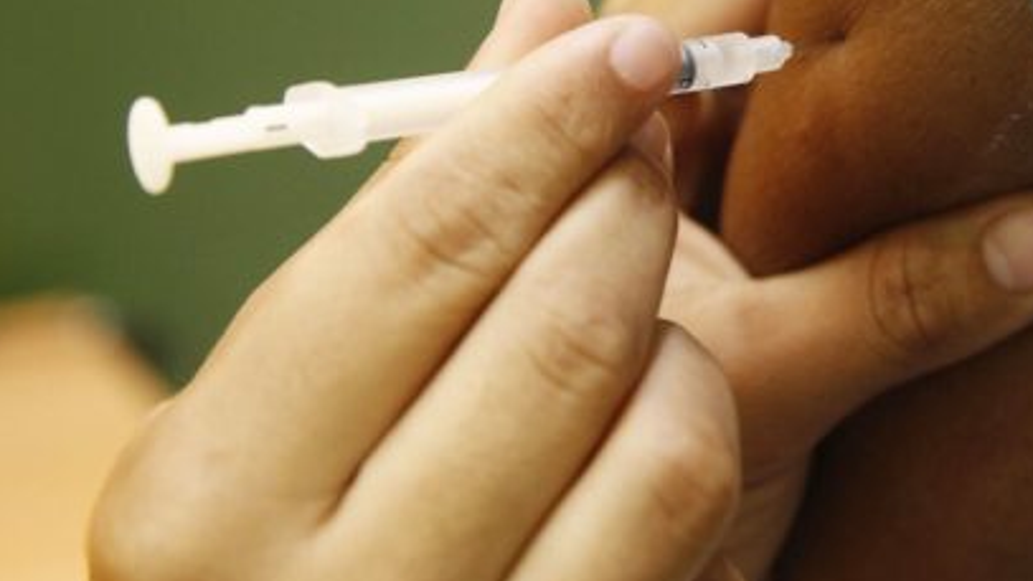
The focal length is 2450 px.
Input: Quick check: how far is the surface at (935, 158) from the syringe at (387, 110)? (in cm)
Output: 9.8 centimeters
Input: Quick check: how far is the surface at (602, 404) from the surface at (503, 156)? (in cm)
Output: 4.2 centimeters
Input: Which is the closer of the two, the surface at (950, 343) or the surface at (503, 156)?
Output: the surface at (503, 156)
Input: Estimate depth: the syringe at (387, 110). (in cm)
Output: 41.4 centimeters
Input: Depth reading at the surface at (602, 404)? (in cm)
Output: 38.7 centimeters
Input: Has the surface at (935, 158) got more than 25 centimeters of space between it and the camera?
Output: yep
